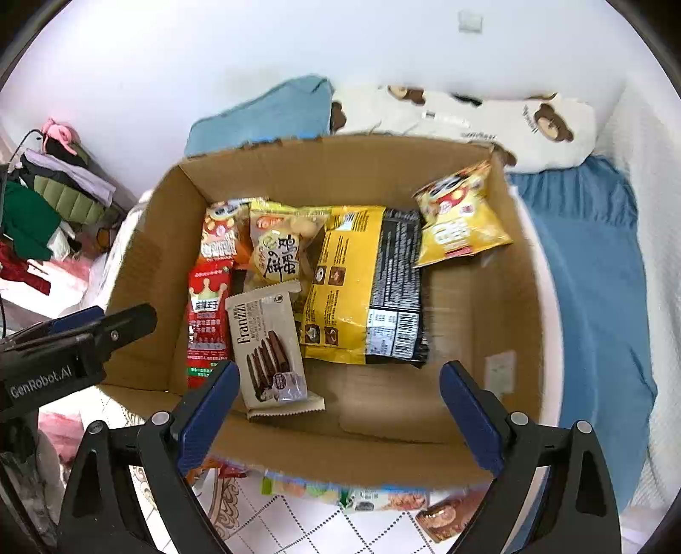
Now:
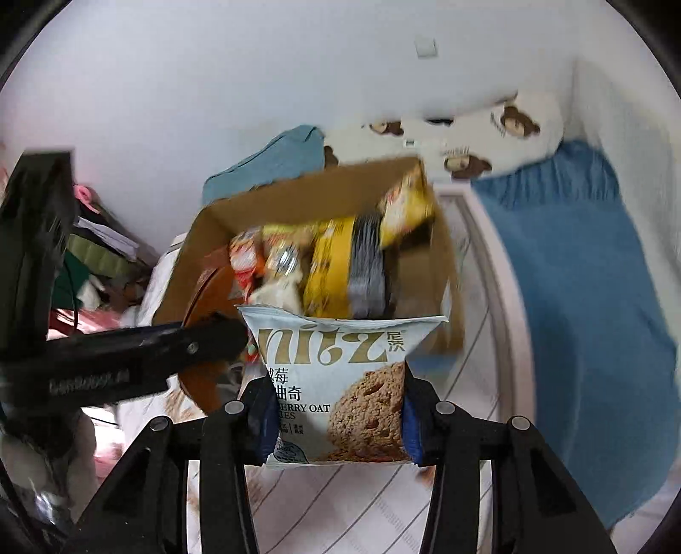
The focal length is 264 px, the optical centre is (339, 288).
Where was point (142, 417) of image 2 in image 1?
[101, 414]
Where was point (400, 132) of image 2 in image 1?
[421, 102]
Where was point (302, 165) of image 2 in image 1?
[304, 119]
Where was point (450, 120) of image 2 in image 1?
[478, 102]
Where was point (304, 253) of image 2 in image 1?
[306, 247]
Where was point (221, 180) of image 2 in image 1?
[209, 126]
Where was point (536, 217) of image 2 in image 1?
[553, 228]
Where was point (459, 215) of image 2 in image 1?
hidden
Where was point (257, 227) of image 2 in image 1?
[243, 200]
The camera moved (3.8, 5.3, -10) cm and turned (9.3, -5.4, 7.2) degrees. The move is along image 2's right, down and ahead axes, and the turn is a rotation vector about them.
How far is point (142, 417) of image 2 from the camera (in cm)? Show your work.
In image 1: (101, 414)
Lens distortion: too large to triangulate
Depth ~ 36.0 cm
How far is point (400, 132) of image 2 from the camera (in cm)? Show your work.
In image 1: (421, 102)
Lens distortion: too large to triangulate
Depth ~ 88.2 cm
